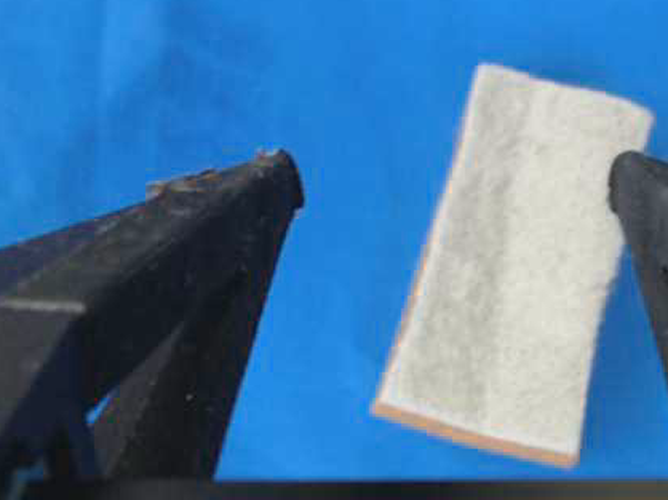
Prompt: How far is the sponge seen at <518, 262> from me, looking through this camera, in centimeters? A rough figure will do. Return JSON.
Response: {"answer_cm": 30}

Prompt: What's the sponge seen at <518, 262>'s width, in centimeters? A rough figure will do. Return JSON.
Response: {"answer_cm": 5}

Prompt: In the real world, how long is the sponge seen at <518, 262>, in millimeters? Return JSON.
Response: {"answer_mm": 111}

